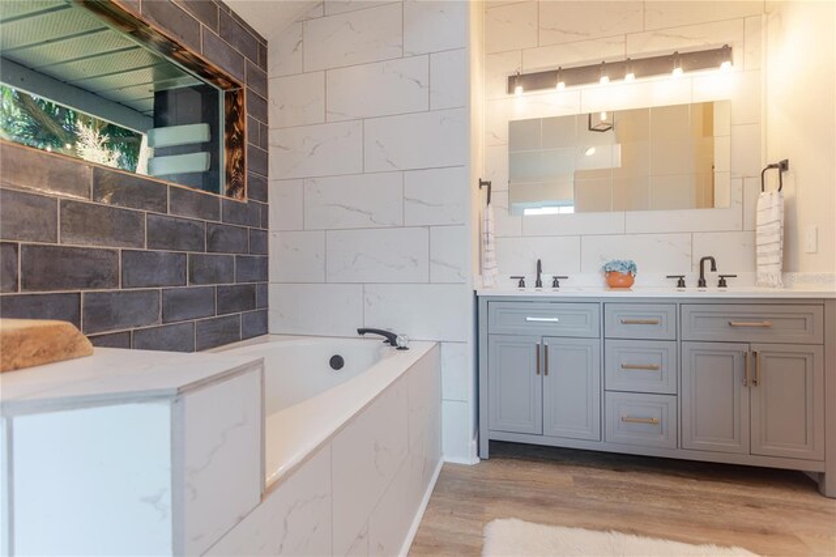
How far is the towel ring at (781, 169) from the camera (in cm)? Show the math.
Opposite edges: (779, 161), (779, 191)
True span ≈ 16.8 cm
Span in the image = 191 − 161 = 30 px
Focal length ≈ 390 px
Distance = focal length × true span / span in the image = 390 × 16.8 / 30 = 218.4 cm
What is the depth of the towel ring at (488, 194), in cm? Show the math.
Opposite edges: (487, 180), (487, 205)
True span ≈ 15.7 cm
Span in the image = 205 − 180 = 25 px
Distance = focal length × true span / span in the image = 390 × 15.7 / 25 = 244.9 cm
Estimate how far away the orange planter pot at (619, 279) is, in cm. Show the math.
Opposite edges: (605, 279), (635, 279)
True span ≈ 17.5 cm
Span in the image = 635 − 605 = 30 px
Distance = focal length × true span / span in the image = 390 × 17.5 / 30 = 227.5 cm
